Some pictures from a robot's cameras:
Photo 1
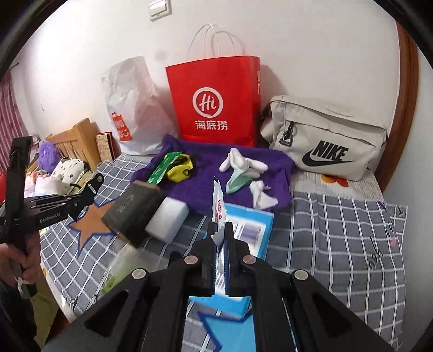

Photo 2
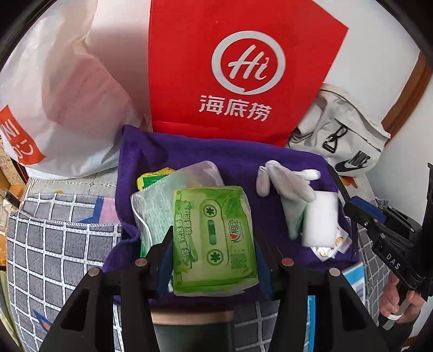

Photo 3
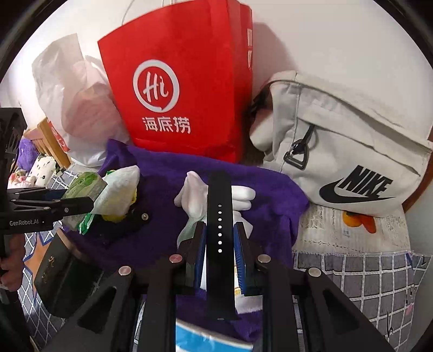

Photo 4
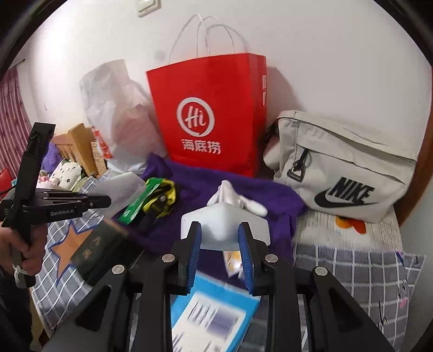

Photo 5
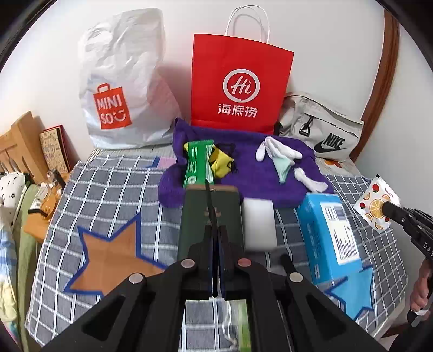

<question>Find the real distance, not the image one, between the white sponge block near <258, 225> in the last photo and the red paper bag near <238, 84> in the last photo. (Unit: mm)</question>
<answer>around 301 mm</answer>
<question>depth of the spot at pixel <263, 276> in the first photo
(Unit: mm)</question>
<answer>around 61 mm</answer>
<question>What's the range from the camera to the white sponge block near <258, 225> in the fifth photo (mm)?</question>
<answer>around 237 mm</answer>
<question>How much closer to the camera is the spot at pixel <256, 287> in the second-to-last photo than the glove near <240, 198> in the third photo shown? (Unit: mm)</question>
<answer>139 mm</answer>
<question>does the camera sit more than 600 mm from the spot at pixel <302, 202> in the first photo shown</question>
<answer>nope</answer>
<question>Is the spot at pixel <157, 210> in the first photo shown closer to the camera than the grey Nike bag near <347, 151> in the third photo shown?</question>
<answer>nope</answer>
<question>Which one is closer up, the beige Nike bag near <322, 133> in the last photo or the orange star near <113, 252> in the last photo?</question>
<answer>the orange star</answer>
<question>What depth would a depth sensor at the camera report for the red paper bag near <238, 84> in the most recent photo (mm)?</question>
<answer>around 321 mm</answer>
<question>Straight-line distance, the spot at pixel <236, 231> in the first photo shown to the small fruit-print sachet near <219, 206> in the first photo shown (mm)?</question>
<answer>around 107 mm</answer>
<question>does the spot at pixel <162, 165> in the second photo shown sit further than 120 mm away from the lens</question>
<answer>yep</answer>
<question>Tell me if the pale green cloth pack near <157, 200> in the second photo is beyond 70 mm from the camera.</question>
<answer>yep</answer>
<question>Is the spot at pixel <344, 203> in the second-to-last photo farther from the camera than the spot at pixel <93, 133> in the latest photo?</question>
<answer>nope</answer>
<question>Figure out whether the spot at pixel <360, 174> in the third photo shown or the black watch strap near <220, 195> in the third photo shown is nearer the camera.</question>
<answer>the black watch strap near <220, 195> in the third photo shown</answer>
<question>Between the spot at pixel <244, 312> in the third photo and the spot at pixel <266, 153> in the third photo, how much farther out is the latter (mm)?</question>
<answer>around 131 mm</answer>
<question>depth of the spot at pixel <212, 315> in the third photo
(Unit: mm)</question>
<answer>around 92 mm</answer>
